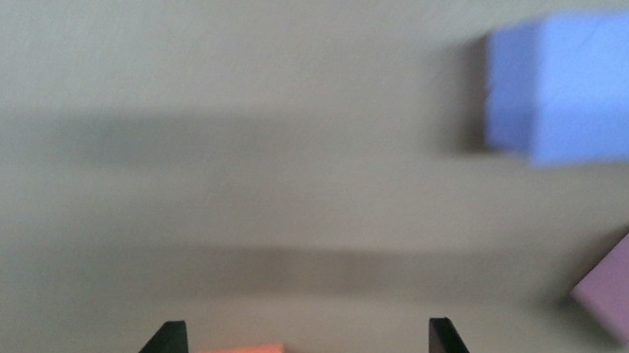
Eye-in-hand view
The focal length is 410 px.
1. If the camera wanted to lean toward the purple block at pixel (627,290), which way would it lean, right or left?
right
2. Seen from the camera, would moving rightward make the gripper's sideways miss of the purple block at pixel (627,290) worse?
no
